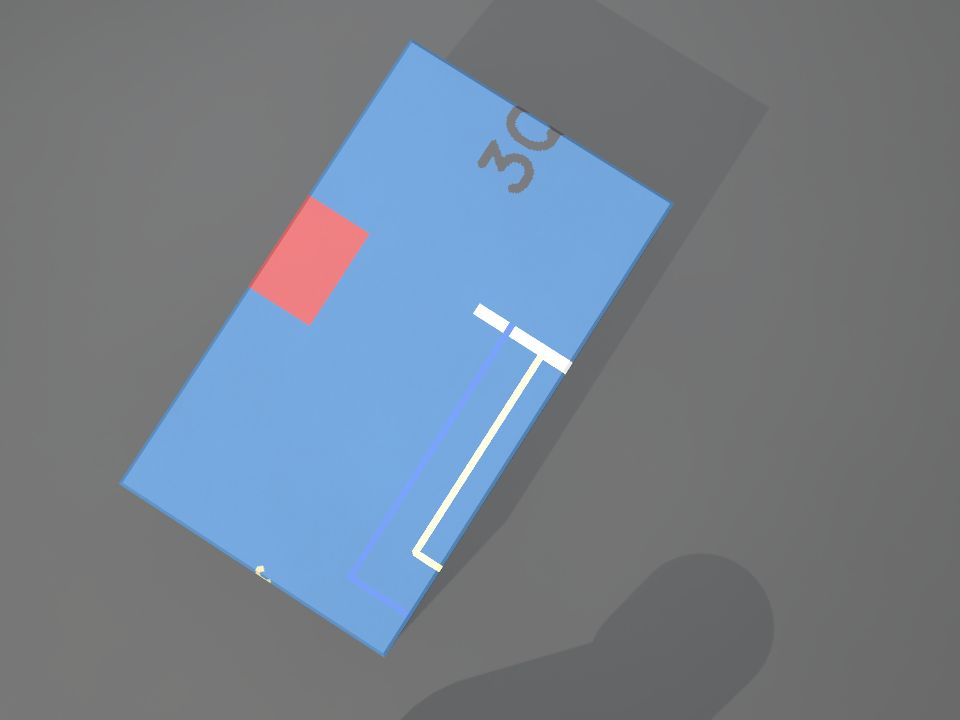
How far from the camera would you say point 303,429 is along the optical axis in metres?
0.325

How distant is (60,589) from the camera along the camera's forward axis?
365 millimetres

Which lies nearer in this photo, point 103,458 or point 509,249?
point 509,249

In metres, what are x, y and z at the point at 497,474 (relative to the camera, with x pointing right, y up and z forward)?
(0.004, -0.026, 0.324)

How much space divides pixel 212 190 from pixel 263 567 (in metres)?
0.105

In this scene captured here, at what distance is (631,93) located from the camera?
0.374 metres

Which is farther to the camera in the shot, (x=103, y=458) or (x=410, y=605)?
(x=103, y=458)

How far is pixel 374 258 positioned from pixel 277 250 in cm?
2.2

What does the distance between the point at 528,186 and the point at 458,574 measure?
0.101 meters

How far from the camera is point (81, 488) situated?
0.367 meters

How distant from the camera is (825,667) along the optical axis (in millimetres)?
361

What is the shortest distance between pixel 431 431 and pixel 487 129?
70 millimetres

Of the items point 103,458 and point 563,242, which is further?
point 103,458

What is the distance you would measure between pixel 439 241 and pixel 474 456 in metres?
0.049

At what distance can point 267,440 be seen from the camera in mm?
325

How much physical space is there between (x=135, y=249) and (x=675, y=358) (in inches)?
5.54

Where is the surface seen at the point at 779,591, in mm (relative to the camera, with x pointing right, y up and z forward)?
(75, -58, 363)

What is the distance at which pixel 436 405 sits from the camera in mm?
325

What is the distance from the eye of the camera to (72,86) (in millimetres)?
376

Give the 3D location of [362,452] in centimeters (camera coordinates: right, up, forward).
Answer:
(-2.6, -2.1, 32.4)

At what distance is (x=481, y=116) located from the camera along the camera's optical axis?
0.330 meters
